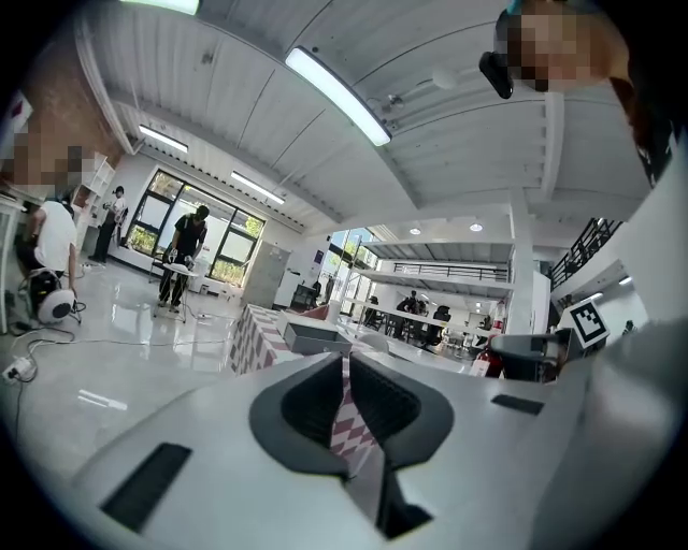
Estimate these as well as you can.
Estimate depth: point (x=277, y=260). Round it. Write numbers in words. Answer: Fourteen feet.
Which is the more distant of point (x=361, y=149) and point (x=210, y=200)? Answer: Point (x=210, y=200).
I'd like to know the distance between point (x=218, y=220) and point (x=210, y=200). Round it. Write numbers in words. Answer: Two feet.
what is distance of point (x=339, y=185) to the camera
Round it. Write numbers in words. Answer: Nine feet.
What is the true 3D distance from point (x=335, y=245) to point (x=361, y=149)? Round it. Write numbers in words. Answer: Thirteen feet.
